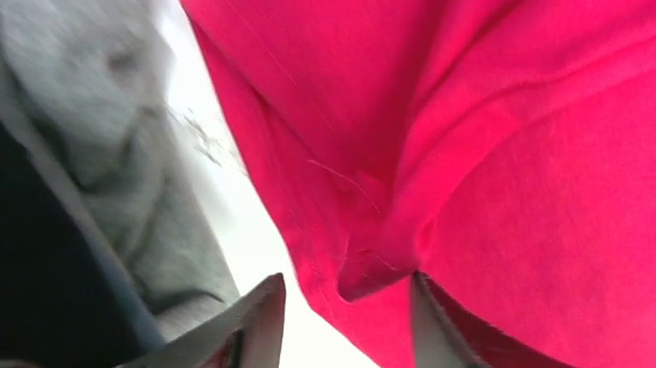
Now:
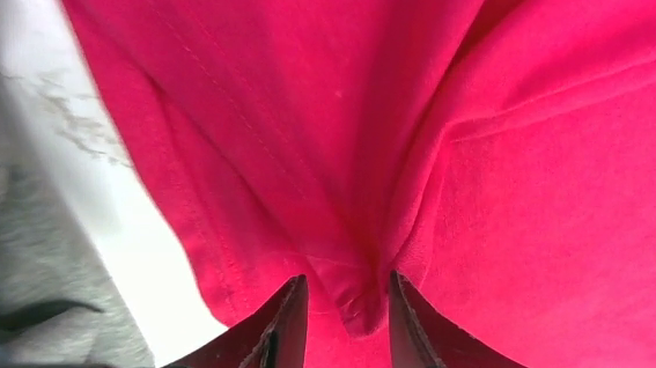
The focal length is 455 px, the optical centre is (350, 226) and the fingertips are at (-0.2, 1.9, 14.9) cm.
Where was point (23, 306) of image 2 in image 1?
[167, 291]
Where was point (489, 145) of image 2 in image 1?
[545, 129]
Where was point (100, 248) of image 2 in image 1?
[221, 243]
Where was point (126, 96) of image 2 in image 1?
[242, 114]
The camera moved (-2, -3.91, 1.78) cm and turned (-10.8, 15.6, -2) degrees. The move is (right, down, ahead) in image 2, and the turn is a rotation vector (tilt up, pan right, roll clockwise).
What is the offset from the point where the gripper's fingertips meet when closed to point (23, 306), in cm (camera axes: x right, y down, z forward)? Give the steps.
In image 1: (167, 291)
Lens distortion: small
Without the rotation = (167, 291) rotated by (10.8, -15.6, 2) degrees = (2, 198)
Shift in y = 198 - 306 = -108 px
Pixels from centre = 198 - 226 = -28 px
Depth = (focal length * move down - pixels from centre * move ahead) / shift = (455 * (-3.91) - (-28) * 1.78) / (-108) = (-1779.05 - (-49.84)) / (-108) = -1729.21 / (-108) = 16.0 cm
Right of the camera ~ -11.7 cm
Down from the camera ~ 2.8 cm
Offset = (right, down, depth) - fingertips = (-11.7, 2.8, 16.0) - (-0.2, 1.9, 14.9) = (-11.5, 0.9, 1.1) cm
Between the fingers? no
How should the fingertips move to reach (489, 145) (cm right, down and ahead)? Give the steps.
In image 1: (545, 129)
Lens distortion: small
Without the rotation = (545, 129) rotated by (10.8, -15.6, 2) degrees = (422, 50)
Shift in y = 50 - 145 = -95 px
Pixels from centre = 50 - 226 = -176 px
Depth = (focal length * move down - pixels from centre * move ahead) / shift = (455 * (-3.91) - (-176) * 1.78) / (-95) = (-1779.05 - (-313.28)) / (-95) = -1465.77 / (-95) = 15.4 cm
Right of the camera = (x - centre x) * depth / focal length = (489 - 350) * 15.4 / 455 = 4.7 cm
Down from the camera = (y - centre y) * depth / focal length = (145 - 226) * 15.4 / 455 = -2.7 cm
Offset = (right, down, depth) - fingertips = (4.7, -2.7, 15.4) - (-0.2, 1.9, 14.9) = (4.9, -4.6, 0.5) cm
Between the fingers? no
